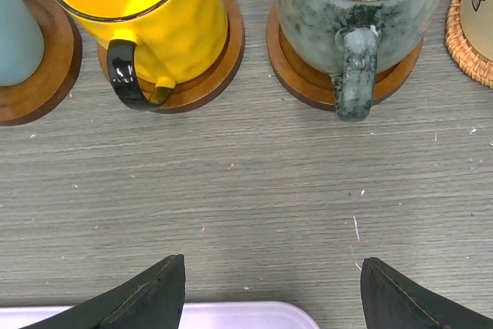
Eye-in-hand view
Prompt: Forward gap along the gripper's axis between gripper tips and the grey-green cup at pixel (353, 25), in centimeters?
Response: 11.9 centimeters

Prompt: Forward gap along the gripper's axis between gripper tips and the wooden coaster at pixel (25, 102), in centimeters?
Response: 16.9 centimeters

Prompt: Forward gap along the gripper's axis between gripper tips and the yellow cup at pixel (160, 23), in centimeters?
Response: 13.0 centimeters

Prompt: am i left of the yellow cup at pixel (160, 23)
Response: no

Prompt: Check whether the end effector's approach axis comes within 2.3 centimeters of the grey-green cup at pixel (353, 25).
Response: no

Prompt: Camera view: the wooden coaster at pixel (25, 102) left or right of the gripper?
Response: left

